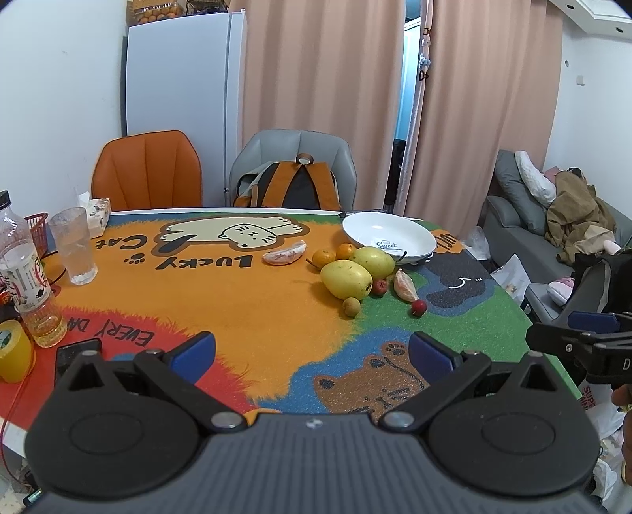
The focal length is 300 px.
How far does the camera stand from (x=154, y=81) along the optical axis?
953 mm

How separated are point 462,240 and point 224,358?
2282mm

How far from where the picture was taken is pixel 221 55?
3.152 ft

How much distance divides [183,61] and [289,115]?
74.6 centimetres

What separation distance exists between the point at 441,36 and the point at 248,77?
48.43 inches

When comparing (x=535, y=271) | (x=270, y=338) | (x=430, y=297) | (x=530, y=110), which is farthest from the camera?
(x=530, y=110)

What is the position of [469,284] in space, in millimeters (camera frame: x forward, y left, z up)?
(527, -312, -41)

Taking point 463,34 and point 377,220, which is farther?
point 463,34

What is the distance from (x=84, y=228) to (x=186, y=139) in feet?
2.788

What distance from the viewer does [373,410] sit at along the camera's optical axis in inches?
11.52

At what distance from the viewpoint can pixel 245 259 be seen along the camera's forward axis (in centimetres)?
53.2

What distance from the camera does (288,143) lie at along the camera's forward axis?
1070 mm

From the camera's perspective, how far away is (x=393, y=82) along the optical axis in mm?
1488

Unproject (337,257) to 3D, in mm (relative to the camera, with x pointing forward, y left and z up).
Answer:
(538, -43, 12)

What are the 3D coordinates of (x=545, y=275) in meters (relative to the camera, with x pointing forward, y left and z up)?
(1.384, -1.418, -0.074)

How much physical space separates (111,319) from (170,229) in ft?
0.979

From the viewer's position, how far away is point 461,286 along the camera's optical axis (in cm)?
51.7

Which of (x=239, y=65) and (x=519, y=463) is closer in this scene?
(x=519, y=463)

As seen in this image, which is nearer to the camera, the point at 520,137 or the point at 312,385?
the point at 312,385

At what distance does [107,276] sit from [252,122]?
1403mm

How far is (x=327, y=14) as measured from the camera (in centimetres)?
123.5

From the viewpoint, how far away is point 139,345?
32.8 cm

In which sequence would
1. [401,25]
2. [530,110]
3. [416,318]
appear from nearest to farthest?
[416,318] < [401,25] < [530,110]
